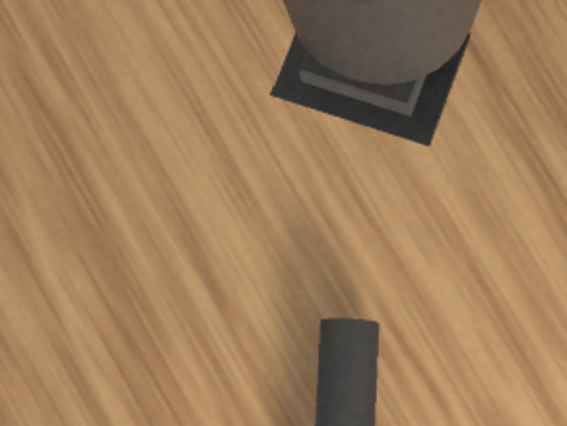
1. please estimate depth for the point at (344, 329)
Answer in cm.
61.0
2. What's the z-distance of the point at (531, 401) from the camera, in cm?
62.1
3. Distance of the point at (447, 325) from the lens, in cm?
63.1
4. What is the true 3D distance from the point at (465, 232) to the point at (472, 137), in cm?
4.2
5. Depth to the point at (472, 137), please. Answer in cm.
64.6
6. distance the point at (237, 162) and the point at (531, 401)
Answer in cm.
16.4
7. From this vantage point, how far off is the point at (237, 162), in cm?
65.5
